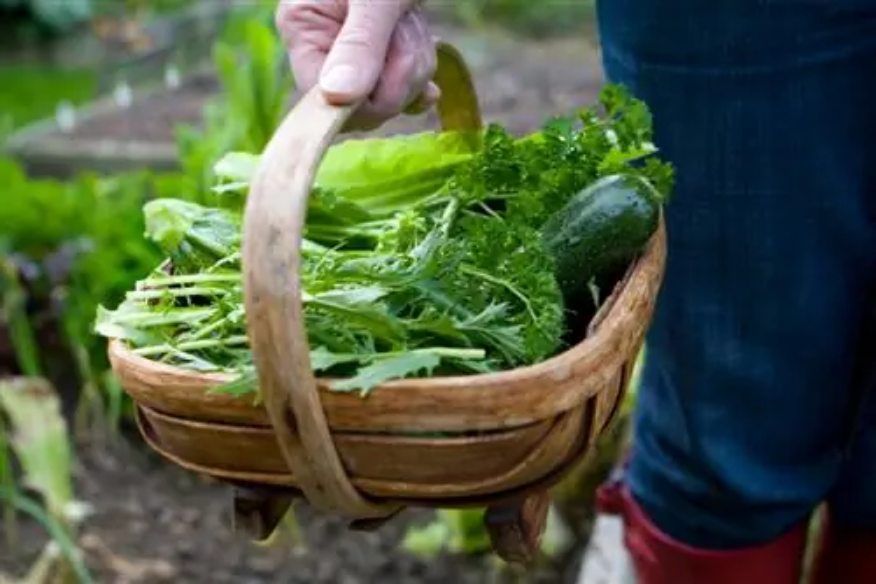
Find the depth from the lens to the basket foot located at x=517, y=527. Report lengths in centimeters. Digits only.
154.7
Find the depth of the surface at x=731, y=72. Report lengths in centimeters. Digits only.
176.4
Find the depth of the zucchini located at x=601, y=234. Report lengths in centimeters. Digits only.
158.9
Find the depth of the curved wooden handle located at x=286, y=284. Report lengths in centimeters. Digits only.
139.9
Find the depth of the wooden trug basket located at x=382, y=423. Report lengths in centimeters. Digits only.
143.2
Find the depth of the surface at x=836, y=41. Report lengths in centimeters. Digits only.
174.3
